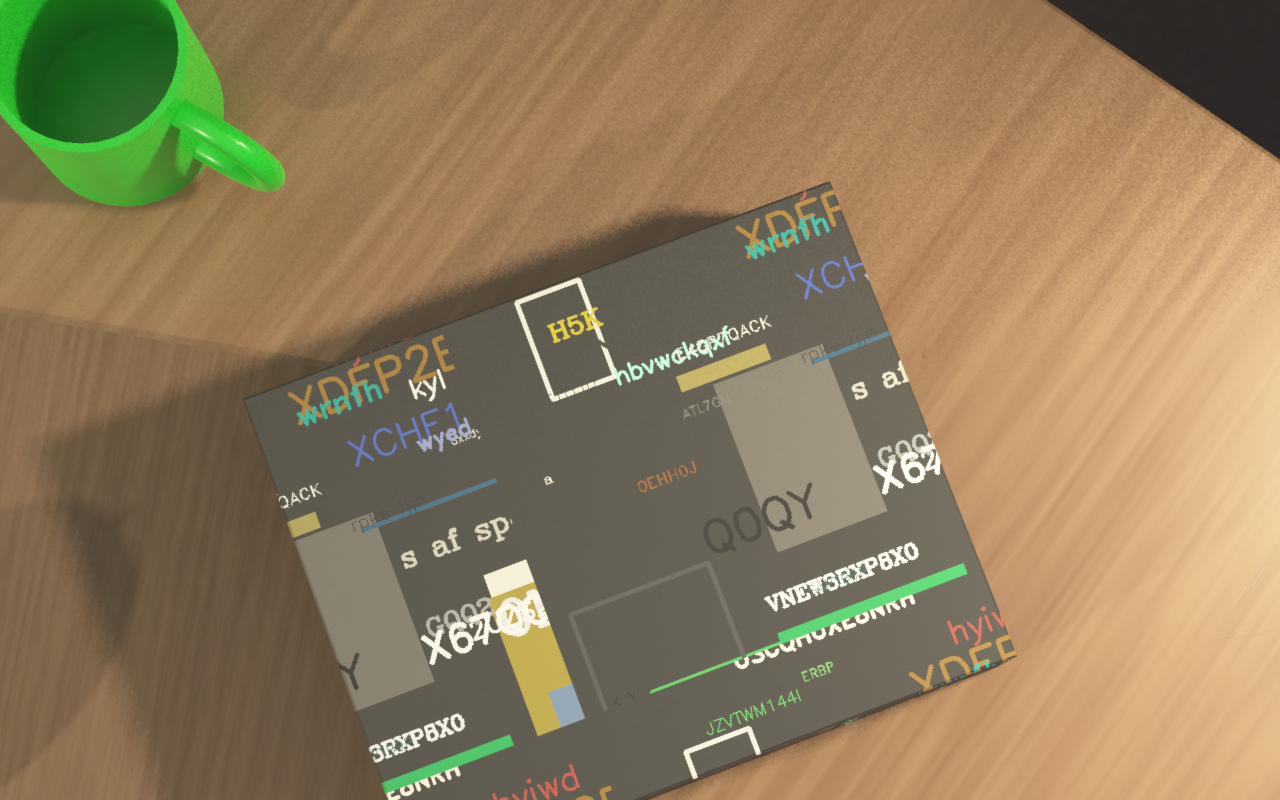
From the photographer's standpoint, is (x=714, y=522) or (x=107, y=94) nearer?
(x=714, y=522)

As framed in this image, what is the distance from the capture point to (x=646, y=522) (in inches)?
40.43

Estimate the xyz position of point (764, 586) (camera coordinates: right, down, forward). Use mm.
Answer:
(41, 61, 1024)

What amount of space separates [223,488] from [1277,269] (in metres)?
0.380

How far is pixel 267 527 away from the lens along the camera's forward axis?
1.089m

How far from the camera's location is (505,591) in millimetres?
1024

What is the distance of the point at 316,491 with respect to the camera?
1029 mm

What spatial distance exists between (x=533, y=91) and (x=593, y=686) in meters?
0.226

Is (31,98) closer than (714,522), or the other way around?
(714,522)

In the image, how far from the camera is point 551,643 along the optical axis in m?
1.021

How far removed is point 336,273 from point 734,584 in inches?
7.56

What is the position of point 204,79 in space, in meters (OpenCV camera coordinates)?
(-0.149, -0.110, 1.065)

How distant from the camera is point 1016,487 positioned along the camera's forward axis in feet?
3.580

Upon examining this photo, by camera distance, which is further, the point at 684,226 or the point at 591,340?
the point at 684,226

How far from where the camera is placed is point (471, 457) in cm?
103.0

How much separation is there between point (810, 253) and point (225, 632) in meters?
0.244

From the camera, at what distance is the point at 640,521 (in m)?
1.027
